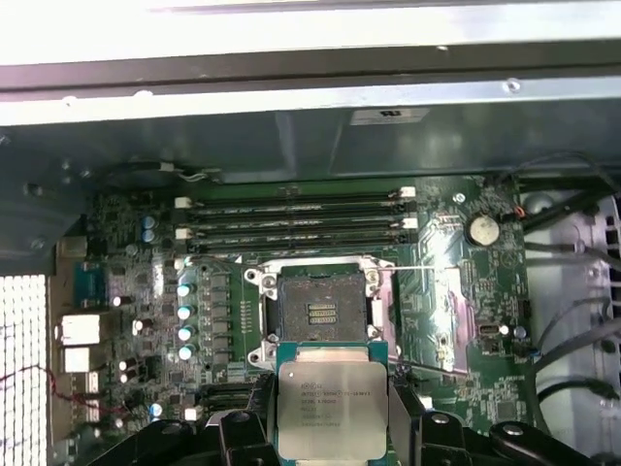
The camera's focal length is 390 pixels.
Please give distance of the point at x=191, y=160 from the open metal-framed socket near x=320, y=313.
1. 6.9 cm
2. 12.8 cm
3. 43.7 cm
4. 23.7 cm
2
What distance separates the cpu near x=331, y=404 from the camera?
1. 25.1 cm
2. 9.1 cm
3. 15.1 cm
3
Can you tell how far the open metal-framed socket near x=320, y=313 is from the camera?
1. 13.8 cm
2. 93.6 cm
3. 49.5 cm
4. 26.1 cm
4
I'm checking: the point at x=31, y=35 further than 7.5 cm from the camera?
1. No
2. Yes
2
